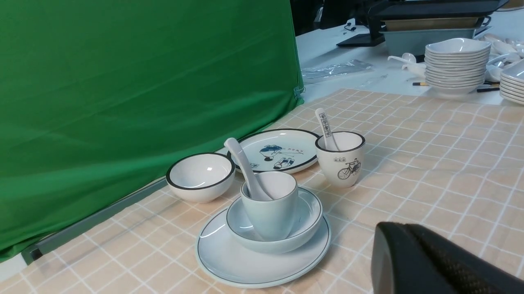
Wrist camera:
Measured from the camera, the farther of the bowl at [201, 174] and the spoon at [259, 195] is the bowl.
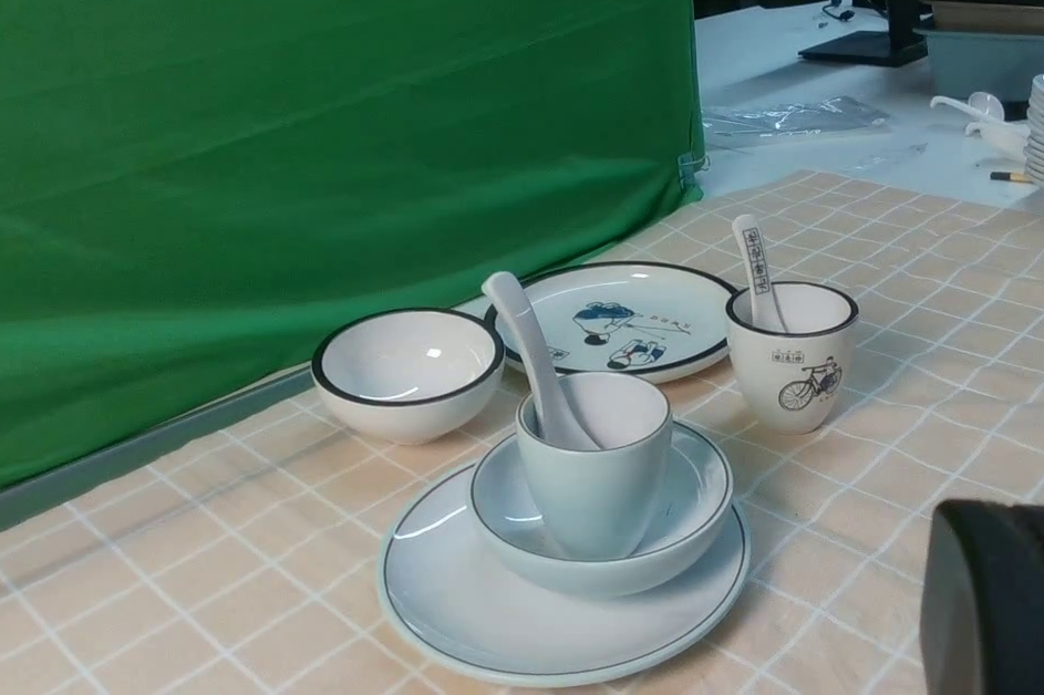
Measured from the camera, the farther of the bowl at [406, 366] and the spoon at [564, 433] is the bowl.
